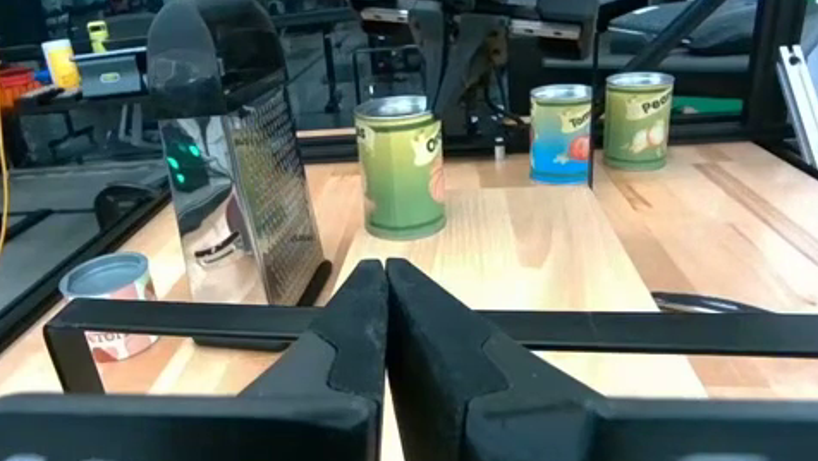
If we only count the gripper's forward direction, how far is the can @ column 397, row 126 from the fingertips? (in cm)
31.2
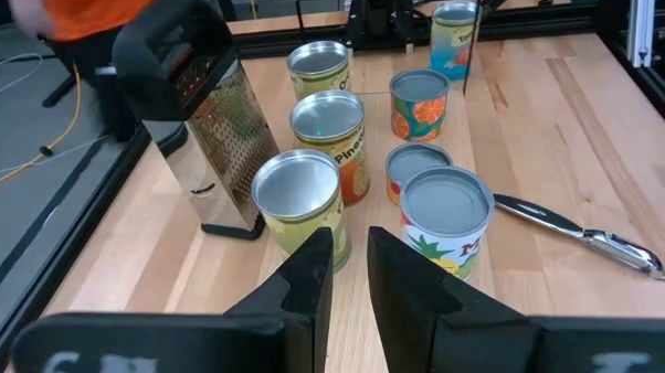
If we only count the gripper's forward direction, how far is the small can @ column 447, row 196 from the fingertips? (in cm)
14.8
